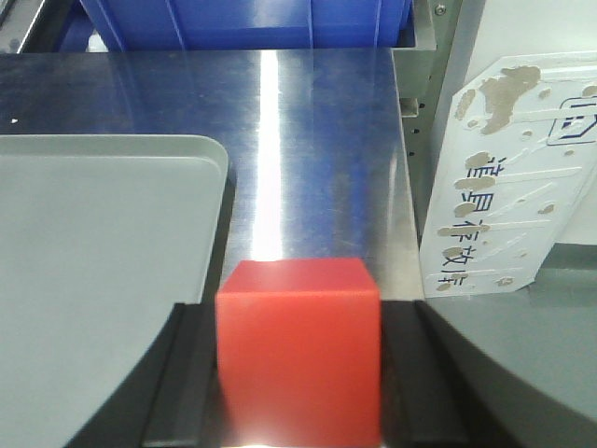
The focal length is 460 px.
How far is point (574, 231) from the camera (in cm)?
102.1
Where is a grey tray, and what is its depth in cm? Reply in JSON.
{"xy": [108, 217], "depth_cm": 34.1}
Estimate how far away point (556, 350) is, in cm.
103.5
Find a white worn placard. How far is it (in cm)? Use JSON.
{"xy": [517, 170], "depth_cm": 83.9}
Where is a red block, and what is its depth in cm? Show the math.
Pixel: (299, 319)
Endpoints: (217, 352), (379, 352)
Apparent size = 379 − 217 = 162 px
True size ≈ 3.2 cm
Distance from the camera = focal length × true size ÷ apparent size = 460 × 3.2 ÷ 162 = 9.1 cm
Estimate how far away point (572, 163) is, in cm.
83.1
